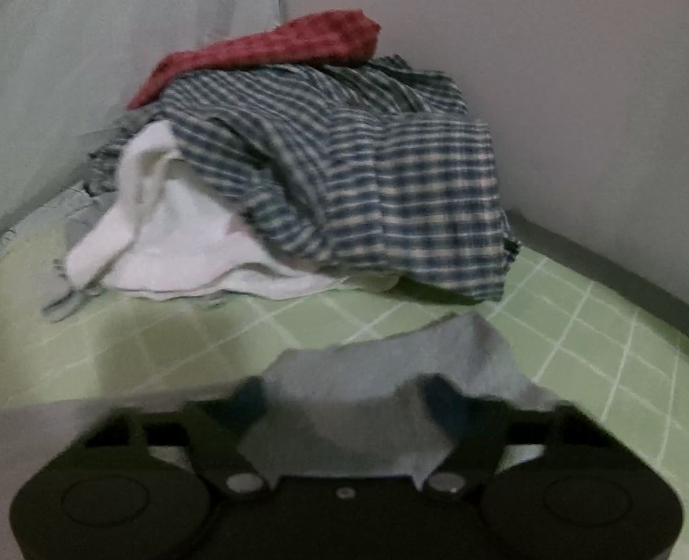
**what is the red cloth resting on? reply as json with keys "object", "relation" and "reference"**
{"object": "red cloth", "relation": "on", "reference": "pile of clothes"}

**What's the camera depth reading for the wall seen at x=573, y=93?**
22.2 cm

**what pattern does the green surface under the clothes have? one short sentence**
it has a grid of pale lines.

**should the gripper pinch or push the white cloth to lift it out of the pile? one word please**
pinch

